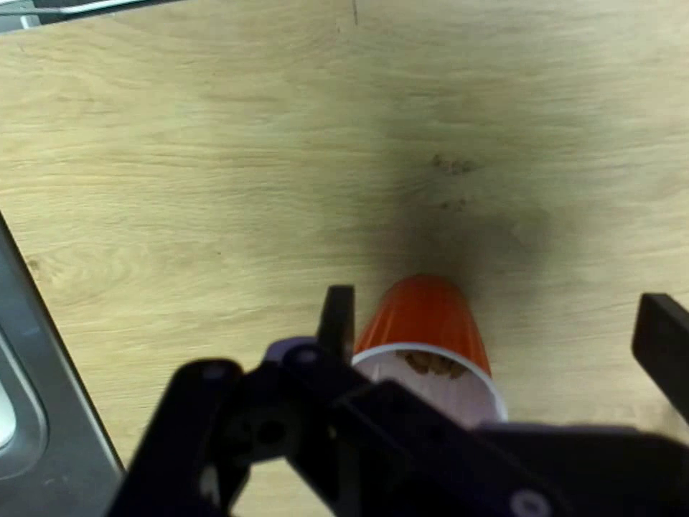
Q: Range to the spot at pixel (x=516, y=64) in m?
A: 0.303 m
Q: Range to the spot at pixel (x=27, y=445) in m?
A: 0.542 m
Q: Range to the spot at pixel (x=186, y=199) in m?
A: 0.386 m
Q: Range to the spot at pixel (x=352, y=413) in m?
A: 0.091 m
